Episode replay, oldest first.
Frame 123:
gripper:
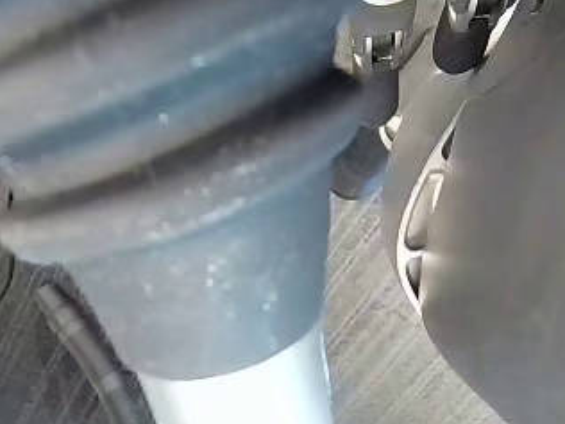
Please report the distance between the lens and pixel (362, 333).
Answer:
66.7 centimetres
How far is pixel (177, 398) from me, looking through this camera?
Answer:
6.8 centimetres
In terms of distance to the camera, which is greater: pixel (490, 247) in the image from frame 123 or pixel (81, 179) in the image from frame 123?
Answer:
Pixel (490, 247) in the image from frame 123
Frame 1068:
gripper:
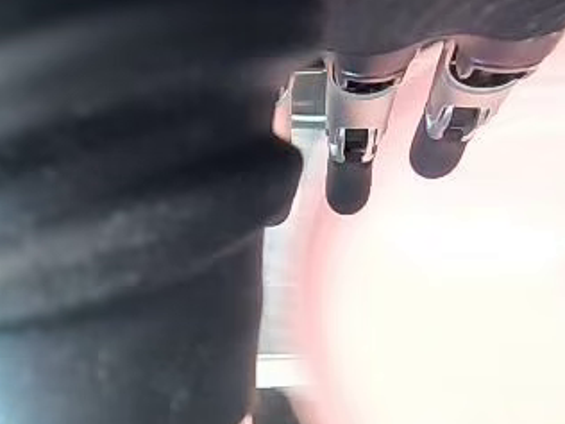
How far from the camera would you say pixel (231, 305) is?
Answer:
6.7 centimetres
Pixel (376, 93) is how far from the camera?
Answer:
14.2 centimetres
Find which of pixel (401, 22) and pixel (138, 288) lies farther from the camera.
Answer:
Pixel (401, 22)
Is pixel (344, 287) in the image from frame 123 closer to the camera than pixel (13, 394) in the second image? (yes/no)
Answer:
No
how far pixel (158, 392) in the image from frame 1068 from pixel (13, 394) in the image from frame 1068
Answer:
1.9 centimetres
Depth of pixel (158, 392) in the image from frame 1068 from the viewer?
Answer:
6.7 centimetres
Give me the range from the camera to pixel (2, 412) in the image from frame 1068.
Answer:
6.6 centimetres
